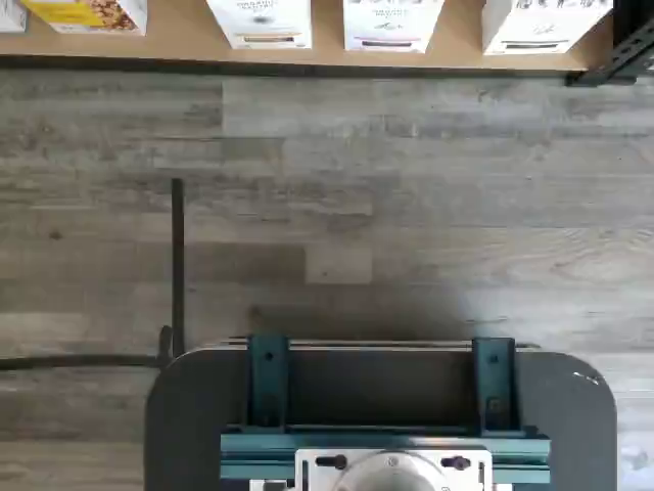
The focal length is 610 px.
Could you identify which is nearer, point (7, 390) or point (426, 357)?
point (426, 357)

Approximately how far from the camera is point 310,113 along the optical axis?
1.00 m

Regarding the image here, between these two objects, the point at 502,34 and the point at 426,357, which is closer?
the point at 426,357

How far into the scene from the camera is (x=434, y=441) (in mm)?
596

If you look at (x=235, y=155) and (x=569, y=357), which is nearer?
(x=569, y=357)

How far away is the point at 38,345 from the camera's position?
1.00 metres

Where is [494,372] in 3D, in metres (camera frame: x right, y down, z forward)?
(0.161, 0.118, 0.629)

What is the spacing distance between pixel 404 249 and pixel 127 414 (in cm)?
51.9

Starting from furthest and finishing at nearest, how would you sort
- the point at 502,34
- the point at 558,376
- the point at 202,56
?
1. the point at 202,56
2. the point at 502,34
3. the point at 558,376

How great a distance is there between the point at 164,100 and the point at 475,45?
497 millimetres

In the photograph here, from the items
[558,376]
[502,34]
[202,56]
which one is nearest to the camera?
[558,376]

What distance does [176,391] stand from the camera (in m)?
0.67

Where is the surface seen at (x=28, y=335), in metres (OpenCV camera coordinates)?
(-0.498, 0.126, 1.005)

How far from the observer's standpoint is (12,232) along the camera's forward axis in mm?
1007

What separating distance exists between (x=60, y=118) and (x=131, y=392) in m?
0.46

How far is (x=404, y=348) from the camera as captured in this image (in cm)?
68.1

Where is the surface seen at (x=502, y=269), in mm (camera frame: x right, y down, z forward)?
(266, 20, 983)

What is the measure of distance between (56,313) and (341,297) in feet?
1.52

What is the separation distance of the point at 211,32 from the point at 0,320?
57.1 cm

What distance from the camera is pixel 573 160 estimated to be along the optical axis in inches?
38.70

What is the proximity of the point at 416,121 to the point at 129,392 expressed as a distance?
63.5 centimetres

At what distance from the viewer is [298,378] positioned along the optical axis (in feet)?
2.20

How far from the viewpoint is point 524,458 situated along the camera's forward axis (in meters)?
0.60
